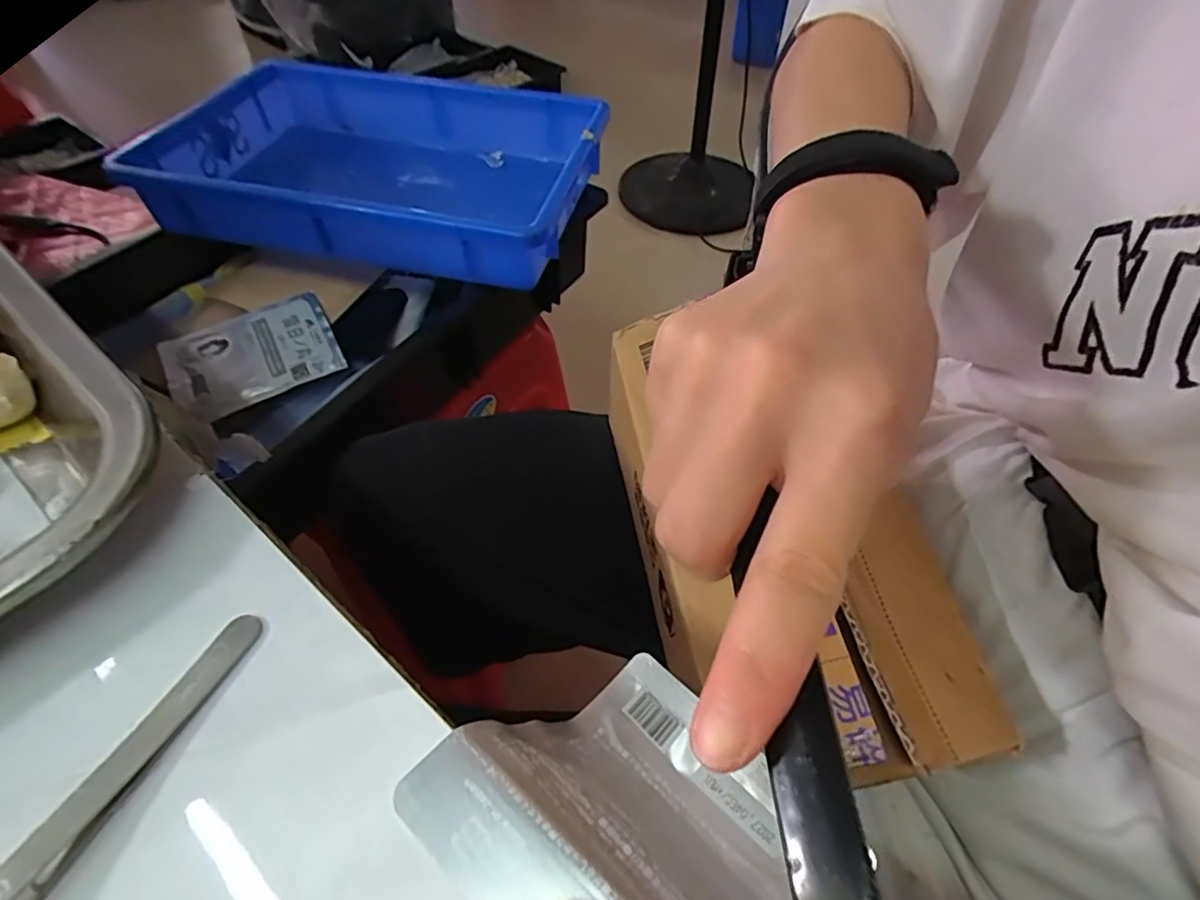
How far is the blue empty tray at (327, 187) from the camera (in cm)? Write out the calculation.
Opposite edges: (114, 152), (574, 209)
Physical size ≈ 42.7 cm
Size in pixels = √((574 − 114)² + (209 − 152)²) = 464 px
Focal length ≈ 600 px
Distance = focal length × physical size ÷ size in pixels = 600 × 42.7 ÷ 464 = 55.2 cm
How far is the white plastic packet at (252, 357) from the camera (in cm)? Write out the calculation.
Opposite edges: (167, 389), (332, 329)
Physical size ≈ 14.7 cm
Size in pixels = √((332 − 167)² + (389 − 329)²) = 176 px
Distance = focal length × physical size ÷ size in pixels = 600 × 14.7 ÷ 176 = 50.1 cm
